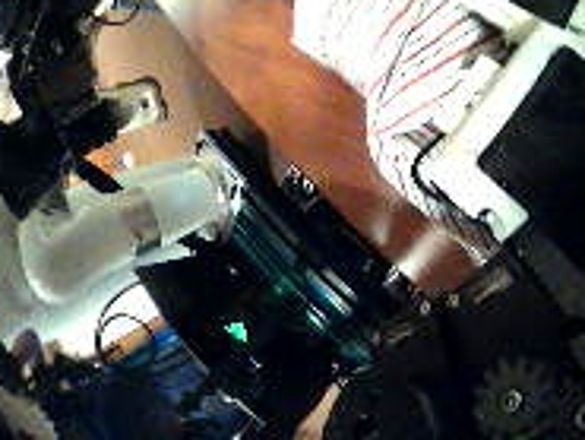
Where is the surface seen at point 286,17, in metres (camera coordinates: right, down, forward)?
(-0.014, -0.164, 0.155)

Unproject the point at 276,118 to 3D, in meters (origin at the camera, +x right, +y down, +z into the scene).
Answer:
(-0.017, -0.089, 0.204)

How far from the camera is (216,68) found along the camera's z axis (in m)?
0.235

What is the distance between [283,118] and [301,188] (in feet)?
0.528

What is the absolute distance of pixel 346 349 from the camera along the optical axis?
0.389m

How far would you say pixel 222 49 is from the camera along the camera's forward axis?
0.217 meters

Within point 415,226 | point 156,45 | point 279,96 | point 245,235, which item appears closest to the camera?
point 415,226

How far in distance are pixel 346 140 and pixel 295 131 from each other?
0.050 meters

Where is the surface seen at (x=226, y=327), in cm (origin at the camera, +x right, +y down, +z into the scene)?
(-12.5, 19.9, 44.1)

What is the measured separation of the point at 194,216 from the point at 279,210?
0.432 ft

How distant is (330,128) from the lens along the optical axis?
0.568ft

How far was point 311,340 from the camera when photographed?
442 mm

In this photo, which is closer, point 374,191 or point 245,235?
point 374,191

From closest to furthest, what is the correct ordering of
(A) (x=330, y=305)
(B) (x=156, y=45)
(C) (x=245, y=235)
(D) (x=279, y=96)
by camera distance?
(D) (x=279, y=96), (A) (x=330, y=305), (C) (x=245, y=235), (B) (x=156, y=45)

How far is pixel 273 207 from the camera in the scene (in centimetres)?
34.9

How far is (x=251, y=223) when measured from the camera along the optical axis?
39.0 cm

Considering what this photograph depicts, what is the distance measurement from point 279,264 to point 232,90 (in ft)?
0.861

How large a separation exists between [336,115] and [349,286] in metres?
0.231

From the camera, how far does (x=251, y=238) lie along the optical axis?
16.15 inches

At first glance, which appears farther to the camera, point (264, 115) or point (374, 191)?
point (264, 115)

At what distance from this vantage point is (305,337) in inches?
17.60

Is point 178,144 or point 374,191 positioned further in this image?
point 178,144

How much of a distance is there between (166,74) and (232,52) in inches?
86.53
